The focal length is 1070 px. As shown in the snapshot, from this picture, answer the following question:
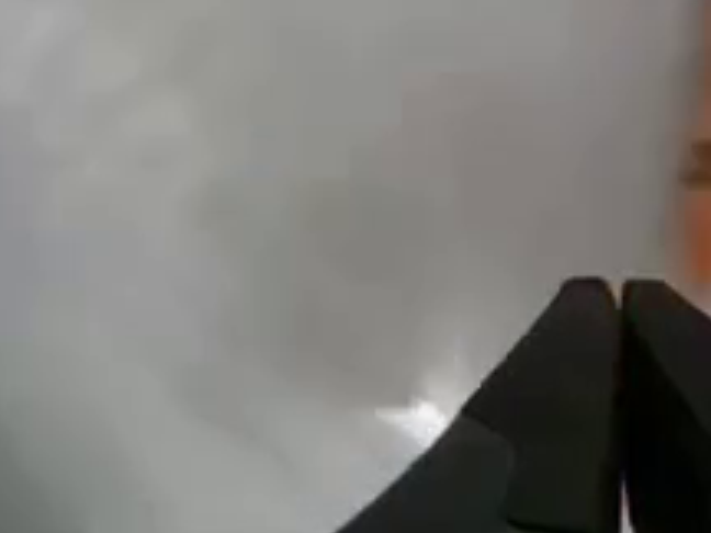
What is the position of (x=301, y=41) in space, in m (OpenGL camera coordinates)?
(-0.008, 0.035, -0.163)

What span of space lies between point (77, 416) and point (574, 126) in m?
0.09

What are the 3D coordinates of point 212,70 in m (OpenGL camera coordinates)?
(-0.022, 0.030, -0.167)

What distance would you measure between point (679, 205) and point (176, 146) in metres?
0.08

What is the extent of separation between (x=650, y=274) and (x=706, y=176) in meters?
0.02

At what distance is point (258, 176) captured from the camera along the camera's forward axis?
0.17m

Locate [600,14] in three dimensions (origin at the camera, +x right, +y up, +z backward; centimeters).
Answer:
(3.6, 3.7, -15.2)

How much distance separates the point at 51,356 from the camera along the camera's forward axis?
7.06 inches

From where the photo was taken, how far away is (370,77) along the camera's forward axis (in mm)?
162

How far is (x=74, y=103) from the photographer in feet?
0.57

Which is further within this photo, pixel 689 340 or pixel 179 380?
pixel 179 380

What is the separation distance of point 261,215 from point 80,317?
1.32 inches

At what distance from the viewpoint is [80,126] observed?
0.569ft

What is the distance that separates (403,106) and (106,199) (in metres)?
0.05

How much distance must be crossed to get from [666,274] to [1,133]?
10.6 cm

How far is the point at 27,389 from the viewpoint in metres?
0.18

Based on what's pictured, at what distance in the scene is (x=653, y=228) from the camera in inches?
6.09

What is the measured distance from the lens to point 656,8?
15.0cm

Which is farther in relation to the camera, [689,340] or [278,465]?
[278,465]

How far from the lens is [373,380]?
168mm
